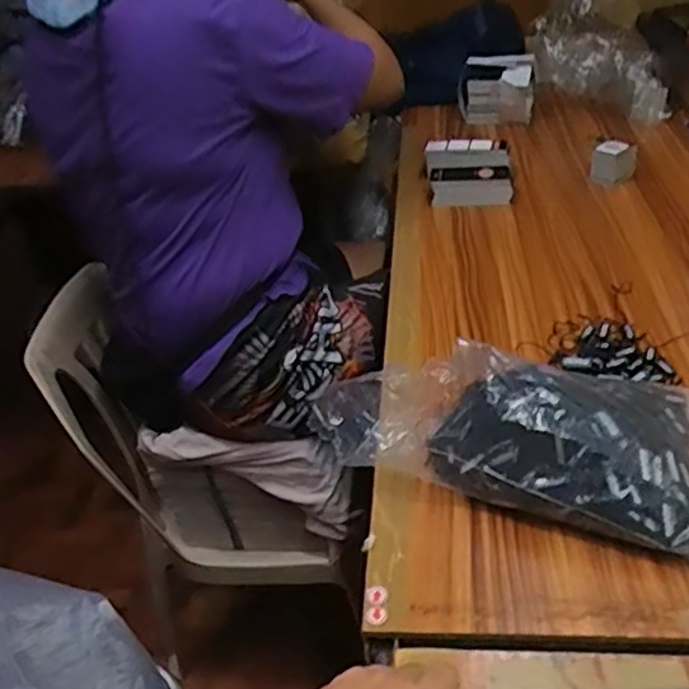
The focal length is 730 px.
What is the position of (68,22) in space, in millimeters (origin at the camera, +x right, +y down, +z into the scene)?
(-331, -385, 869)

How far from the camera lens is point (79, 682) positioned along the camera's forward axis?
59.0cm

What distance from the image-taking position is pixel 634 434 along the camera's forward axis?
55.2 centimetres

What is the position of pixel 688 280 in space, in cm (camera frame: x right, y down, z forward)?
(39.0, -7.3, 82.4)

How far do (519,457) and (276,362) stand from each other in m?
0.442

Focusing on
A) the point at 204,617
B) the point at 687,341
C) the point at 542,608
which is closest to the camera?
the point at 542,608

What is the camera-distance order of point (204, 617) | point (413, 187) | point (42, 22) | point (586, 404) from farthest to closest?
point (204, 617) > point (413, 187) > point (42, 22) > point (586, 404)

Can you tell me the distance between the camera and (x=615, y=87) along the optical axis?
1.227 meters

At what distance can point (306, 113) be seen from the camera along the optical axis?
3.035 feet

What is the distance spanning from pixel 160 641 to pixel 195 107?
3.808ft

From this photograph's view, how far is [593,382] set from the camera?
1.999 feet

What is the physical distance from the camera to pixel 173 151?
0.828 meters

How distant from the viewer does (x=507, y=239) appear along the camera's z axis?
95.2 centimetres

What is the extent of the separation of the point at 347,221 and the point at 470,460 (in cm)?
81.7

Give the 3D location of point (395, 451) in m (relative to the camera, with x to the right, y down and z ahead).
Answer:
(0.045, 0.094, 0.638)

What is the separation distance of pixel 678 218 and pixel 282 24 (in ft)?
1.833

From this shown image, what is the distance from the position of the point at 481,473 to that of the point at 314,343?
416 mm

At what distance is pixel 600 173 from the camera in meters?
1.032

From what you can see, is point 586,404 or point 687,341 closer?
point 586,404

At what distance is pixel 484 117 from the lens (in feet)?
4.177

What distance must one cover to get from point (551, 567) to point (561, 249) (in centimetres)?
48.7

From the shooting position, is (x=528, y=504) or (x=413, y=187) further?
(x=413, y=187)

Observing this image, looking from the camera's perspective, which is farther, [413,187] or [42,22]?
[413,187]
